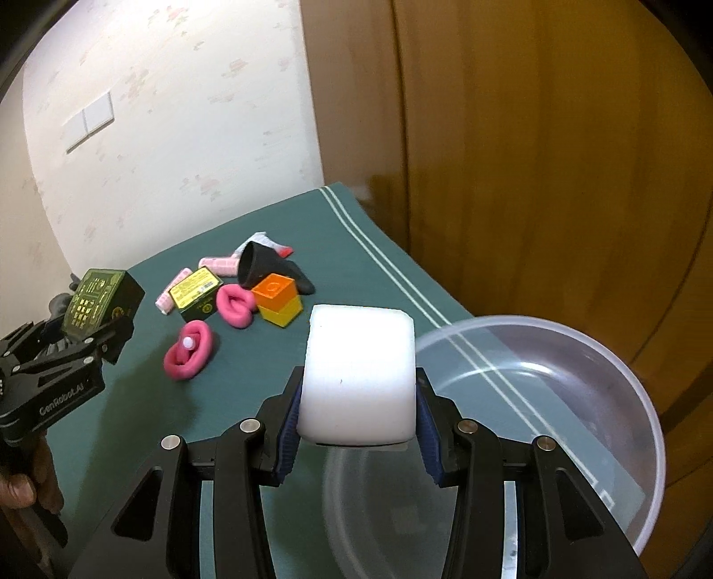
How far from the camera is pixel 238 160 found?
0.54 m

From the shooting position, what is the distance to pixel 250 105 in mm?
472

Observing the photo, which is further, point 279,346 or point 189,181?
point 189,181

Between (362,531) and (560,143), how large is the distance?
27.9cm

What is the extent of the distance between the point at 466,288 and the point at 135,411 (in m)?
0.40

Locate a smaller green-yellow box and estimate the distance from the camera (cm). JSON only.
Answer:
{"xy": [196, 299], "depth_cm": 28.1}

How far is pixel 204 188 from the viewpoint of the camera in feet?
1.74

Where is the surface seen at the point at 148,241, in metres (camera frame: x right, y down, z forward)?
(-0.490, -0.151, 0.500)

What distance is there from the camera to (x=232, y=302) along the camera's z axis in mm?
286

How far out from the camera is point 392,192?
384 millimetres

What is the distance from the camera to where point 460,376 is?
0.649 ft

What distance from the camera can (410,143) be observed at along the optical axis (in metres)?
0.29

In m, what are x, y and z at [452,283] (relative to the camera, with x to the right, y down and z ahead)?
(0.121, -0.026, 0.326)

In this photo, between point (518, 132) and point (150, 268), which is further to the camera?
point (150, 268)

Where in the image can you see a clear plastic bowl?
(579, 356)

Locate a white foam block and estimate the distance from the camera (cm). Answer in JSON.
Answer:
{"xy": [359, 379], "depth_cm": 10.0}

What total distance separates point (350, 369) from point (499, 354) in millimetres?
149

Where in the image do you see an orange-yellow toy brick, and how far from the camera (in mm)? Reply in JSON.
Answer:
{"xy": [279, 301], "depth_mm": 260}

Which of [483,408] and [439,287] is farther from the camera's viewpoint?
[439,287]

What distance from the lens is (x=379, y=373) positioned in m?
0.10

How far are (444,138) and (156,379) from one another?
399 mm
